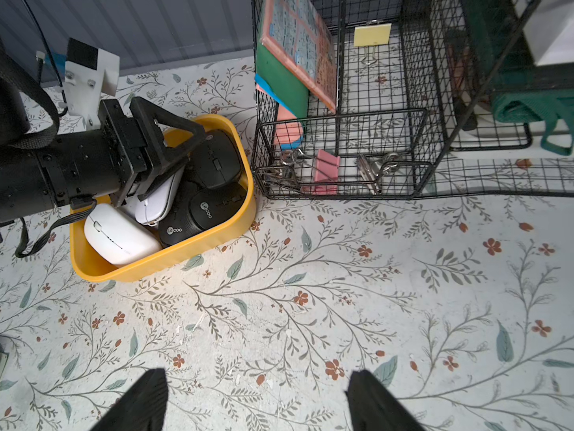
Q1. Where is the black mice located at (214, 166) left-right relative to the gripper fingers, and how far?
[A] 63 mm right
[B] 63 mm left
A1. [B]

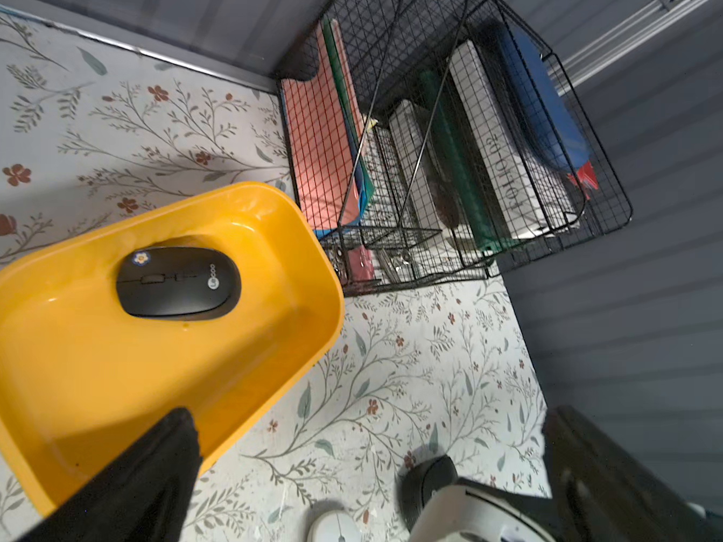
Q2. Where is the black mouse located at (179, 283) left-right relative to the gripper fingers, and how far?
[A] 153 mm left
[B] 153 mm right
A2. [A]

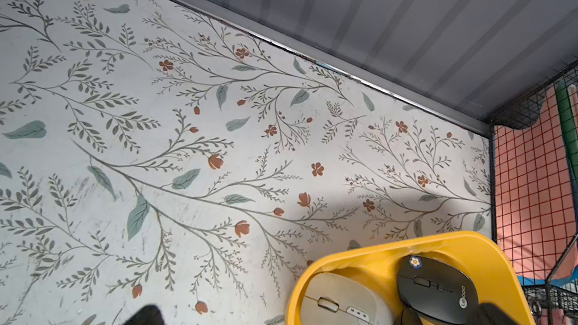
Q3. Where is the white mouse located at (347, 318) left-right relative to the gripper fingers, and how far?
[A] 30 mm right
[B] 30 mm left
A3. [A]

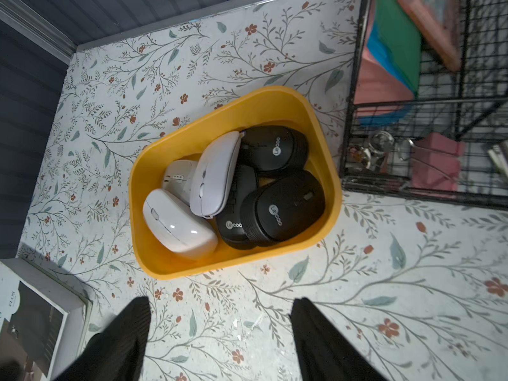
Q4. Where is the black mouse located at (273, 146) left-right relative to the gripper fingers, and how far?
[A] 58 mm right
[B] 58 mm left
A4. [A]

